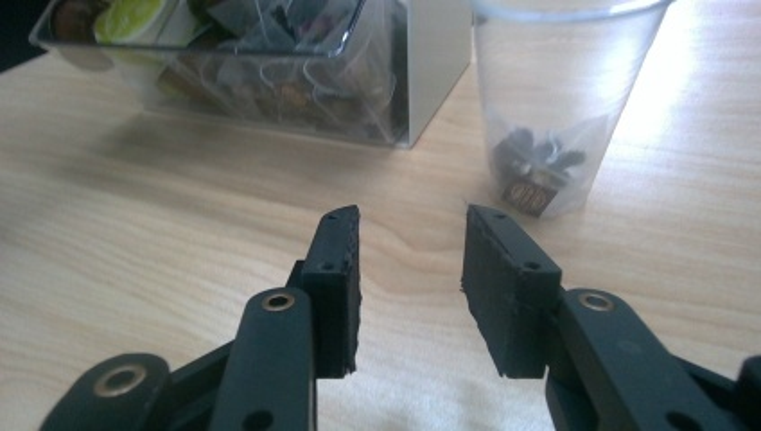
> Can you tell me if the small brown tag @ (530, 196) is narrow enough for a gripper that opens to 3.5 cm? Reply YES or NO.
YES.
> If someone slid the small brown tag @ (530, 196) over to the cup @ (560, 49), would it travel up or down in the frame?
Up.
> Would the cup @ (560, 49) have to shift to the right or to the left to be centred horizontally in the shot?
Left.
> With the wrist camera held in place, toward which side should the small brown tag @ (530, 196) be moved to centre it horizontally in the image?
Left.
